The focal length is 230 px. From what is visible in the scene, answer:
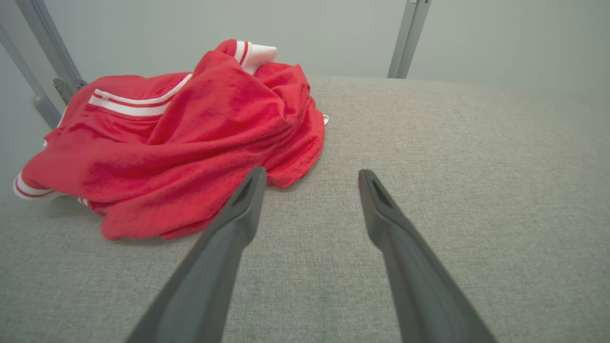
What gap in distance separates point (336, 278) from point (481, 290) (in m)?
0.10

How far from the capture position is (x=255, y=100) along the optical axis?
192mm

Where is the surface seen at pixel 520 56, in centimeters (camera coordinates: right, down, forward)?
(70.7, -35.1, 72.0)

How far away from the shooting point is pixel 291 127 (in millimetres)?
209

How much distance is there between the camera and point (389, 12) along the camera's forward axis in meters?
0.62

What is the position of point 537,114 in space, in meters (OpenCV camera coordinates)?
(0.358, -0.076, 0.337)

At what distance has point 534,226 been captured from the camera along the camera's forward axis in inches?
7.66

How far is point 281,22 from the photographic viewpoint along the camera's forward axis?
1.985 feet

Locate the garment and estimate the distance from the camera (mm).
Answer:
(190, 137), 184 mm

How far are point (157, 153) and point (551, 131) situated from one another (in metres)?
0.47

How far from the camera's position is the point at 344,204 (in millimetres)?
206

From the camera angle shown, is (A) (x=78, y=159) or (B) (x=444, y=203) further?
(B) (x=444, y=203)

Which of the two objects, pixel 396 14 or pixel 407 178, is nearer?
pixel 407 178

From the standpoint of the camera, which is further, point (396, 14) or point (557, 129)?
point (396, 14)

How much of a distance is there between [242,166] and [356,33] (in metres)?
0.62

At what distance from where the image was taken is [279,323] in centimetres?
14.7

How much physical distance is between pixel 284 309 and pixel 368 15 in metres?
0.71

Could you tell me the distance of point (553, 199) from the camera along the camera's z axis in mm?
214
